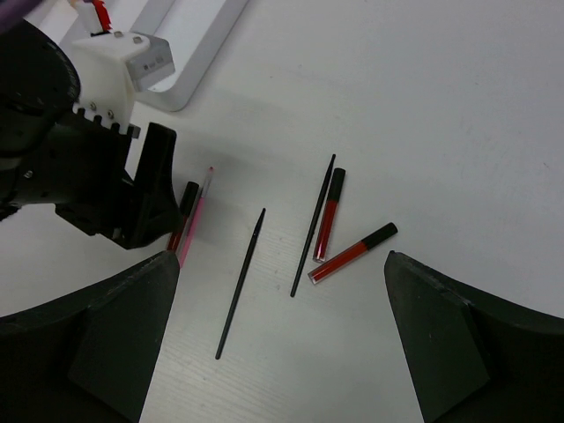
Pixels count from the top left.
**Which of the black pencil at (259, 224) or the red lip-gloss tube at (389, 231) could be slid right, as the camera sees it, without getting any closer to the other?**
the red lip-gloss tube

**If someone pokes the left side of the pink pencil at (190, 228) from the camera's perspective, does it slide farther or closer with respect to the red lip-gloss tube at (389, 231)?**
closer

